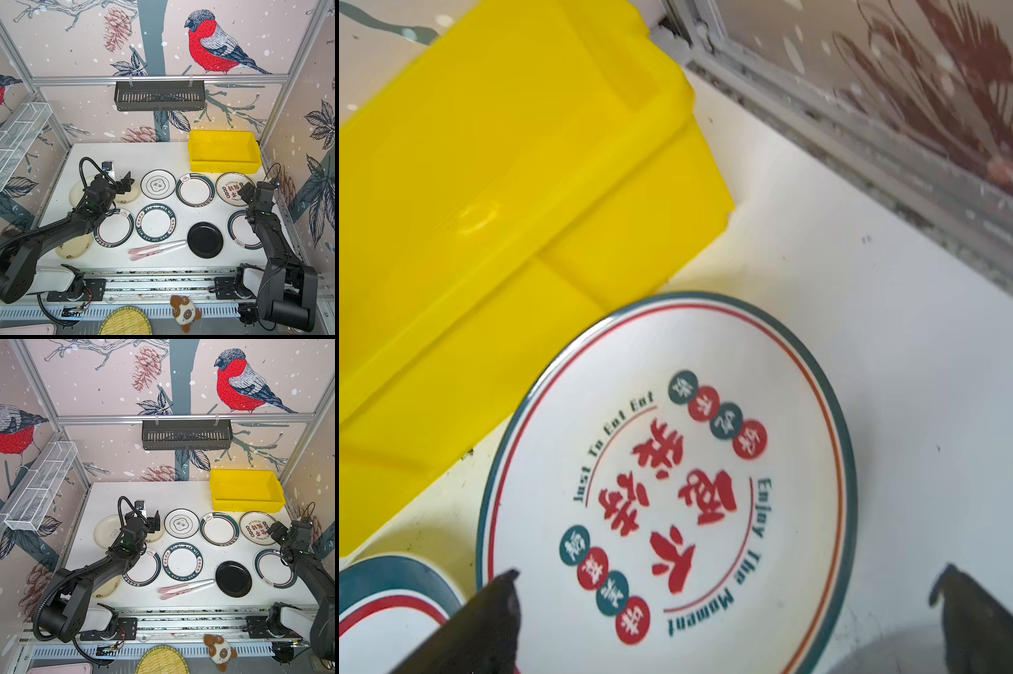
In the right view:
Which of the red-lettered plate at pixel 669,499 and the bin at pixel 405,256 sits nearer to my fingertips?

The red-lettered plate

